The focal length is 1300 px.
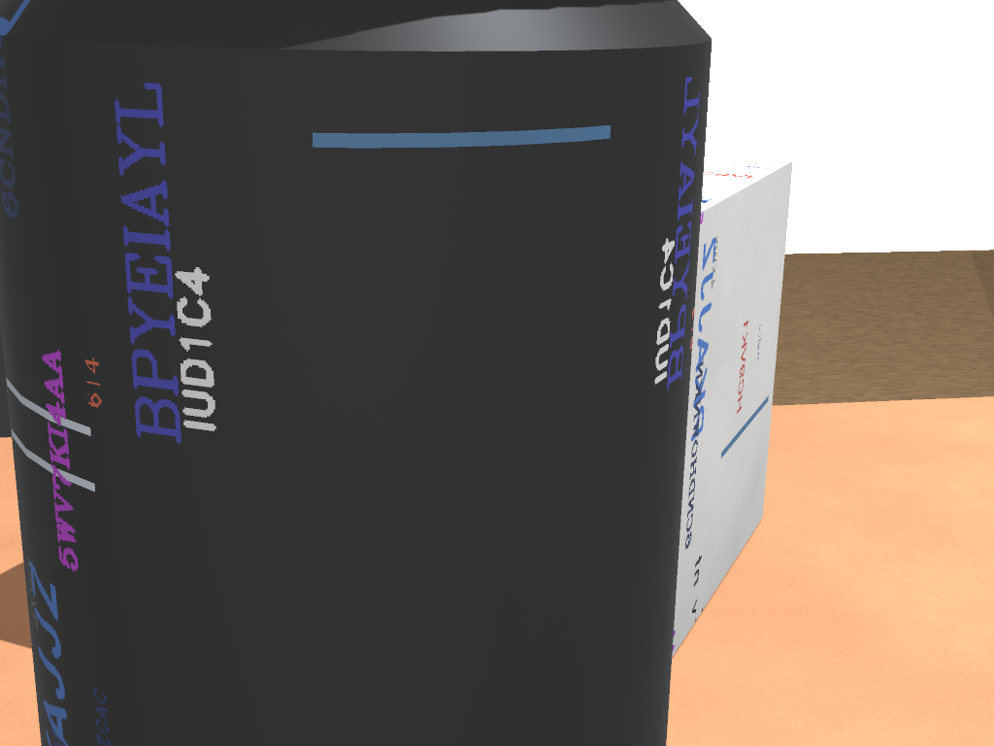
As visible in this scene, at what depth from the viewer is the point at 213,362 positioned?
12.7 centimetres

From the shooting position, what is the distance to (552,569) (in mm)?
141

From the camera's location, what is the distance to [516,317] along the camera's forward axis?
130 millimetres

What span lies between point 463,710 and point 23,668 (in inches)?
5.69

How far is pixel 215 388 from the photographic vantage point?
5.03 inches

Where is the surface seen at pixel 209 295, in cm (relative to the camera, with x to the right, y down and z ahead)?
(-2.8, -0.7, 12.5)

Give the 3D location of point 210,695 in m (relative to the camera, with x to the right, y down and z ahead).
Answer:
(-0.031, 0.034, 0.138)

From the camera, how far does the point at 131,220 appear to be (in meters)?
0.126

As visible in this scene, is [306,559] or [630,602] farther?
[630,602]

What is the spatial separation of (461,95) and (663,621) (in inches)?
2.93

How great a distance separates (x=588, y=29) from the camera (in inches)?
5.04

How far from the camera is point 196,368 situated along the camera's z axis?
128 millimetres

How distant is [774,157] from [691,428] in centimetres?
8.4

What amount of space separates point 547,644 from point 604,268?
0.042m

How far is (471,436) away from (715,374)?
0.138 metres

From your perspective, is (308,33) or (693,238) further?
(693,238)

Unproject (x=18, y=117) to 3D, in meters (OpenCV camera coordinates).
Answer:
(-0.048, -0.026, 0.132)

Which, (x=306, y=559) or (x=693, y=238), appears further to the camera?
(x=693, y=238)

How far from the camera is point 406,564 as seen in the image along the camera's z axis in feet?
0.438

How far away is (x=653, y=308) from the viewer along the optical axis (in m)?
0.143
